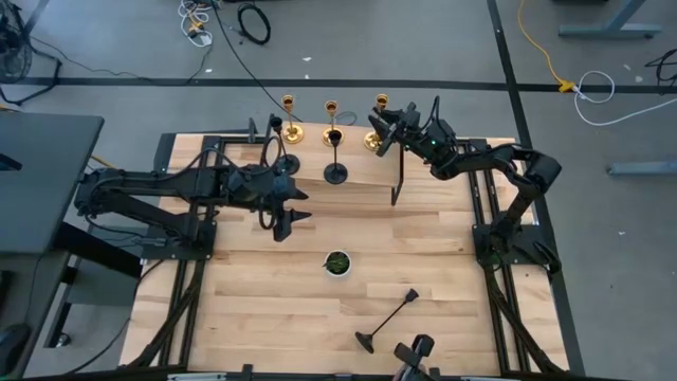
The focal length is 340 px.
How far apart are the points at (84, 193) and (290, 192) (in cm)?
41.9
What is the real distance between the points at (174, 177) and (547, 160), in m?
0.767
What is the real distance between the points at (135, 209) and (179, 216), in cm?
12.5
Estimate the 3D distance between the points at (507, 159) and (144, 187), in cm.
75.4
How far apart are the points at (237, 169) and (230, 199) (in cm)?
9.3
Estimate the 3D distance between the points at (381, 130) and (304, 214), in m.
0.327
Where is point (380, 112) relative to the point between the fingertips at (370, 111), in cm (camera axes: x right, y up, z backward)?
2.7, -0.2, -0.6
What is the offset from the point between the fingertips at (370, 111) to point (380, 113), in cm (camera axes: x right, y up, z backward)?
2.8, -0.4, -1.0
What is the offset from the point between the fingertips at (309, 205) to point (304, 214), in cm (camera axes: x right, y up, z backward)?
-0.9, -1.8, 3.5
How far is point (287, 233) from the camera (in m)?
0.725
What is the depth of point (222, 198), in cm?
66.1
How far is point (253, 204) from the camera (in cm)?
72.7
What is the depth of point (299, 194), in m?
0.824
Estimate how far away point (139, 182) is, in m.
0.659
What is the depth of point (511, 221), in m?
0.867
